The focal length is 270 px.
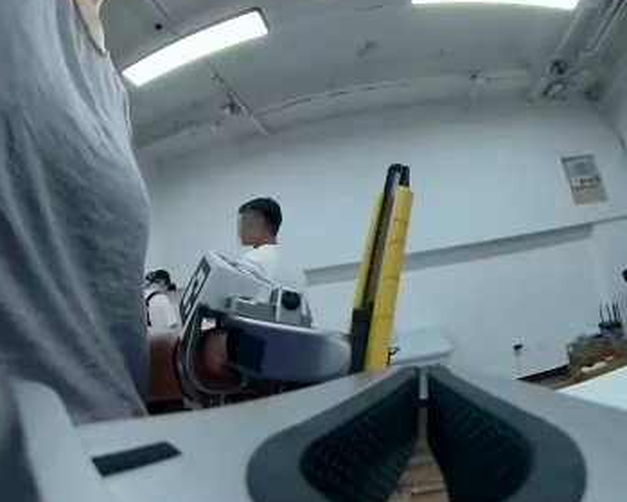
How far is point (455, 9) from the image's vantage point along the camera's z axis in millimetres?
1499

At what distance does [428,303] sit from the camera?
2233 mm

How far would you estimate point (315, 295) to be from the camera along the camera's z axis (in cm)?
260.8

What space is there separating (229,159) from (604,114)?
4296 millimetres

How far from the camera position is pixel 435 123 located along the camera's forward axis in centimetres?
233.9

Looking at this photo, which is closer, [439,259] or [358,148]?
[439,259]

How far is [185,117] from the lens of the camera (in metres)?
2.914

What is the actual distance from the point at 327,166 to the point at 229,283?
8.543ft

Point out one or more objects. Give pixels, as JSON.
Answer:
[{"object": "utility knife", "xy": [381, 249]}]

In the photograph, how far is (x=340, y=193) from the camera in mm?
2592

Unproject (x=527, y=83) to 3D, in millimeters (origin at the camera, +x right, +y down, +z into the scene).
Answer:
(2017, -1744, 1882)

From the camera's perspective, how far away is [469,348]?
2.060 metres

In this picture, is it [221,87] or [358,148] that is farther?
[358,148]

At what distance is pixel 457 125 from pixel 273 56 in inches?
72.20

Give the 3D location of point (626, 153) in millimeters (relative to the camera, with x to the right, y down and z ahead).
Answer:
(3056, -1012, 1453)

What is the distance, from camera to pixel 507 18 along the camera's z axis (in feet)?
4.662

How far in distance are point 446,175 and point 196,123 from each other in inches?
103.84
